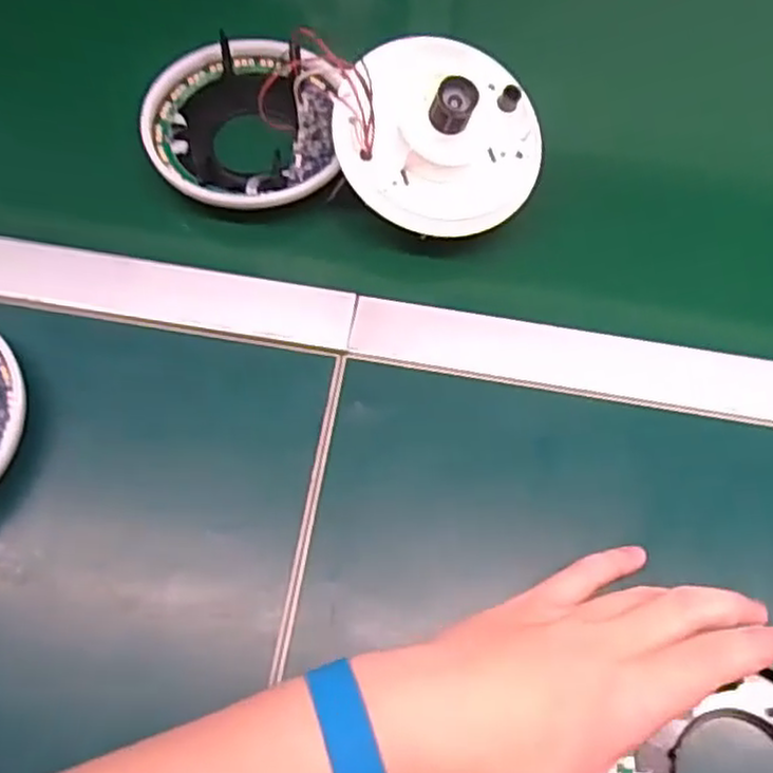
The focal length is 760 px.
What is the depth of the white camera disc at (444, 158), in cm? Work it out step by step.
Endpoints: (332, 136), (541, 136)
Physical span: about 12.2 cm
Span in pixels = 541 - 332 = 209 px
Depth = focal length * physical span / span in pixels = 760 * 12.2 / 209 = 44.4 cm
